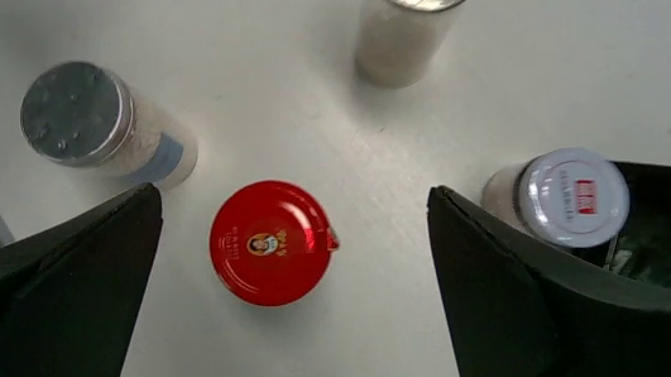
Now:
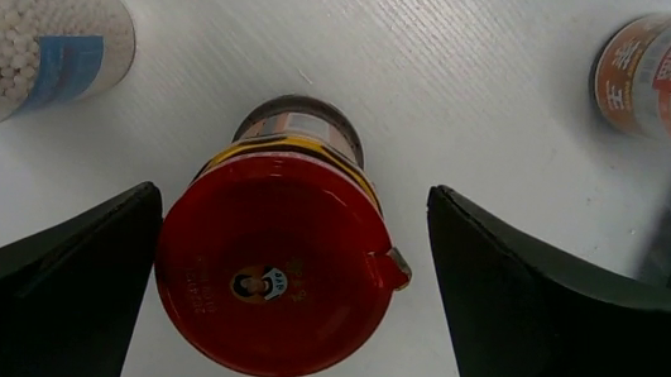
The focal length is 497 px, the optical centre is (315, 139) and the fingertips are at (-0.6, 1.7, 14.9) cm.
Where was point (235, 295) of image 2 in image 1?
[249, 250]
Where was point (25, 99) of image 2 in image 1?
[146, 163]
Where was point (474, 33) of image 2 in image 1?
[407, 170]
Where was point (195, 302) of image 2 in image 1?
[228, 253]
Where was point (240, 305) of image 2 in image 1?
[251, 256]
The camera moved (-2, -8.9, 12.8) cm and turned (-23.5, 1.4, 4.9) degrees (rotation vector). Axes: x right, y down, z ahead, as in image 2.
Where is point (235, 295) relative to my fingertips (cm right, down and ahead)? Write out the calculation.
In image 1: (249, 250)
Lens distortion: small
With the camera's turn undone = (249, 250) rotated by (23.5, -1.4, -4.9) degrees = (238, 49)
Shift in y = 49 - 295 = -246 px
Pixels from centre = 49 - 139 = -90 px
Depth = (focal length × move down - pixels from centre × move ahead) / shift = (497 × (-8.9) - (-90) × 12.8) / (-246) = (-4423.3 - (-1152)) / (-246) = -3271.3 / (-246) = 13.3 cm
Right of the camera = (x - centre x) × depth / focal length = (235 - 315) × 13.3 / 497 = -2.1 cm
Down from the camera = (y - centre y) × depth / focal length = (295 - 139) × 13.3 / 497 = 4.2 cm
From the fingertips = (right, down, depth) - fingertips = (-2.1, 4.2, 13.3) - (-0.6, 1.7, 14.9) = (-1.5, 2.5, -1.6) cm
Between the fingers? maybe
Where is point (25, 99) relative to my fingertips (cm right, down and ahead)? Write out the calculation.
In image 1: (146, 163)
Lens distortion: small
With the camera's turn undone = (146, 163) rotated by (23.5, -1.4, -4.9) degrees = (115, -33)
Shift in y = -33 - 99 = -132 px
Pixels from centre = -33 - 139 = -172 px
Depth = (focal length × move down - pixels from centre × move ahead) / shift = (497 × (-8.9) - (-172) × 12.8) / (-132) = (-4423.3 - (-2201.6)) / (-132) = -2221.7 / (-132) = 16.8 cm
Right of the camera = (x - centre x) × depth / focal length = (25 - 315) × 16.8 / 497 = -9.8 cm
Down from the camera = (y - centre y) × depth / focal length = (99 - 139) × 16.8 / 497 = -1.4 cm
From the fingertips = (right, down, depth) - fingertips = (-9.8, -1.4, 16.8) - (-0.6, 1.7, 14.9) = (-9.2, -3.1, 1.9) cm
Between the fingers? no
